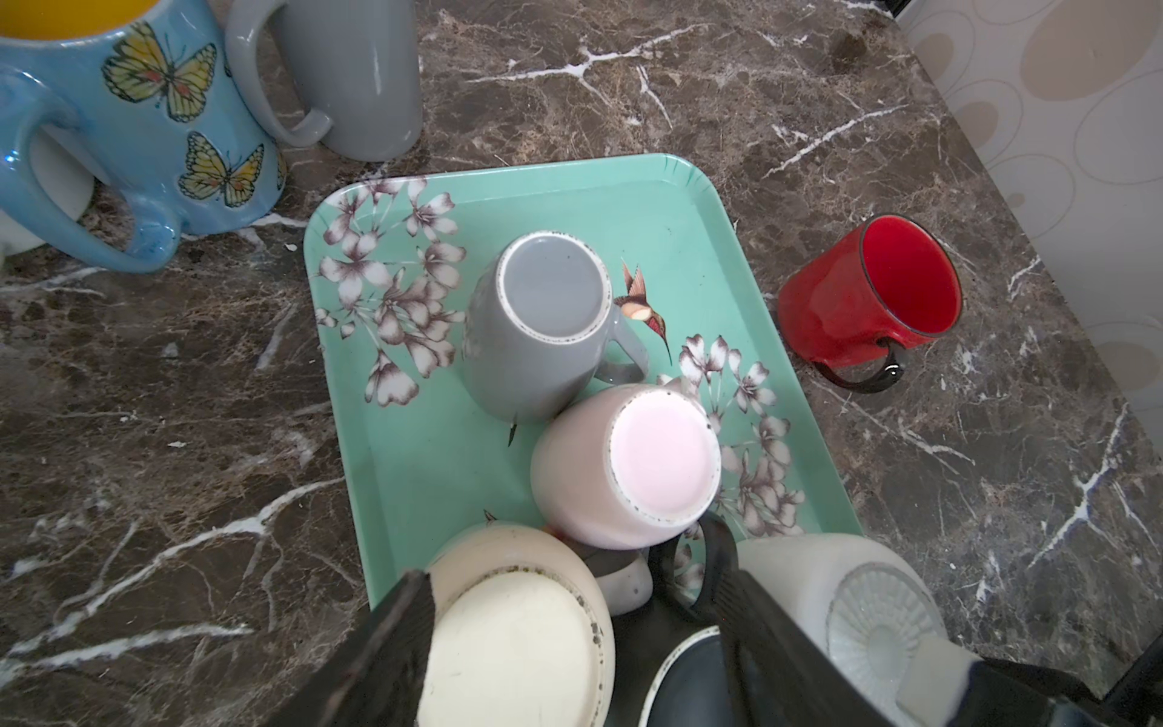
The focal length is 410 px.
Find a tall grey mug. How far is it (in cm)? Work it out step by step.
Pixel: (345, 43)
Edges: (234, 80), (418, 80)
Size in the image = 418 - 234 = 184 px
Real size: about 10.0 cm
Distance = focal length * real size / size in the image = 410 * 10.0 / 184 = 22.3 cm
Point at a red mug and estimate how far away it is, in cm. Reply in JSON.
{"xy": [874, 296], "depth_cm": 26.0}
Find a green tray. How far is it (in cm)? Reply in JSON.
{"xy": [434, 468], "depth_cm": 23.9}
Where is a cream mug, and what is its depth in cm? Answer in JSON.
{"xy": [627, 465], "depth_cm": 16.3}
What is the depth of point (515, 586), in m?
0.147
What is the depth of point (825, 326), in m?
0.301
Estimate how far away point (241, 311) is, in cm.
23.9
